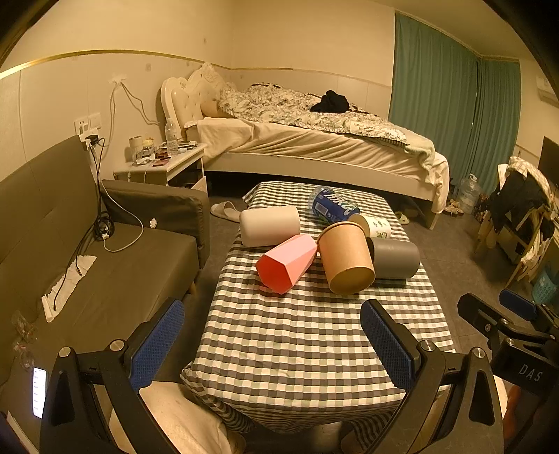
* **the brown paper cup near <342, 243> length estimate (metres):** 0.115
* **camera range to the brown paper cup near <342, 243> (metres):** 0.309
